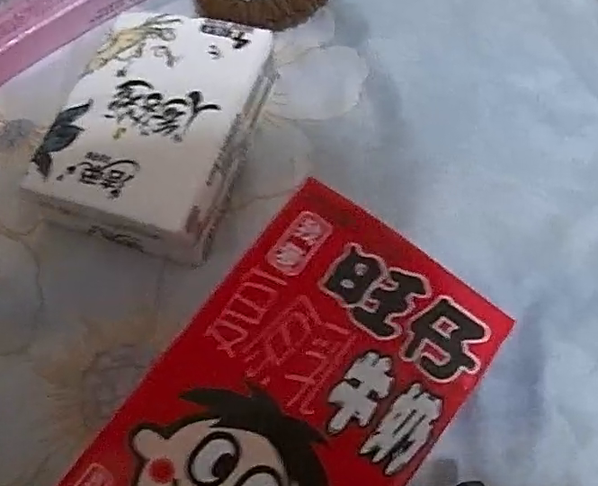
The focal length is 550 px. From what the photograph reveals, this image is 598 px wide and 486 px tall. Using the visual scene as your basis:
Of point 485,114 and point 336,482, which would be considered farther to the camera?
point 485,114

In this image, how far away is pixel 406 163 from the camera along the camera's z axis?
0.12 meters

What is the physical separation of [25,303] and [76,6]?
0.272 feet

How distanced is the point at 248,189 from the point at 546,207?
6.8 cm

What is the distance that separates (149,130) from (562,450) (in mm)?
106

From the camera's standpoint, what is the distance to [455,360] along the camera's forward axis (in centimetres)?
8.0

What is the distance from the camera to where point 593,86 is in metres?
0.13

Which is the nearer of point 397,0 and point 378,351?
point 378,351

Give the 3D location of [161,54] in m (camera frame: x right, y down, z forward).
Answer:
(-0.029, -0.043, 0.115)

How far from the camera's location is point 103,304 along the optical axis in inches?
4.37

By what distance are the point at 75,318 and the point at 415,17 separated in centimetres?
11.6

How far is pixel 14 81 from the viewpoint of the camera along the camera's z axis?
13.6 cm

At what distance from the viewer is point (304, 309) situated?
83 millimetres

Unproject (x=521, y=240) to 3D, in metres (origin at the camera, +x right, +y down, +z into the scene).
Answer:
(0.049, -0.002, 0.115)

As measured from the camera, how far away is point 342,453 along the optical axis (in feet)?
0.24

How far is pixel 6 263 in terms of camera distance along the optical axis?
0.378ft

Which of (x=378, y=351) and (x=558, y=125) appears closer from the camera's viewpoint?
(x=378, y=351)

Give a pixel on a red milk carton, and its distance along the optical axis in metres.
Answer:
(278, 437), 0.075 metres
